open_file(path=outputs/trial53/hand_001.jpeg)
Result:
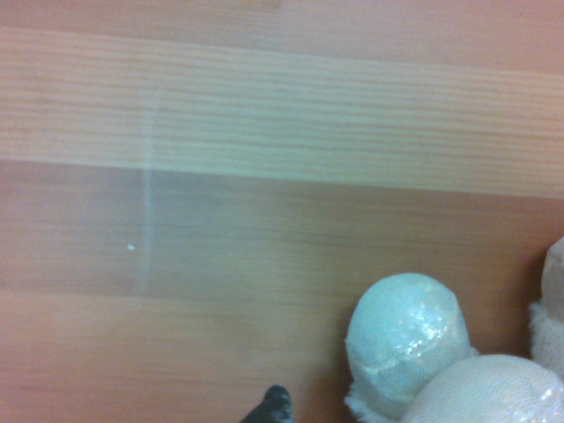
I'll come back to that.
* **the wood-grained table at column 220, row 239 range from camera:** 18.1 centimeters
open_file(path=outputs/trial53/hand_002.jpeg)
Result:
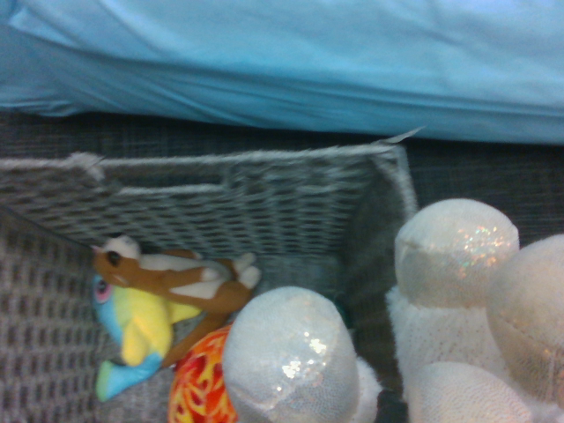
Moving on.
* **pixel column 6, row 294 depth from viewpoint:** 47.9 centimeters
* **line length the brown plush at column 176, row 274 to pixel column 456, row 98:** 35.7 centimeters
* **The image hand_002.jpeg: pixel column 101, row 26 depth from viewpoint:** 46.4 centimeters
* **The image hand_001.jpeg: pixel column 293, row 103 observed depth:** 18.5 centimeters
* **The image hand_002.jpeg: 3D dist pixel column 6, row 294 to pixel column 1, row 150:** 25.7 centimeters
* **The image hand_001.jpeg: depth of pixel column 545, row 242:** 18.9 centimeters
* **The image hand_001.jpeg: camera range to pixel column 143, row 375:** 17.7 centimeters
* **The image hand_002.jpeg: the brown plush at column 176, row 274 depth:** 62.0 centimeters
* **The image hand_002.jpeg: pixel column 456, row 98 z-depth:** 50.7 centimeters
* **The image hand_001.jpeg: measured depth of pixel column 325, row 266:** 18.3 centimeters
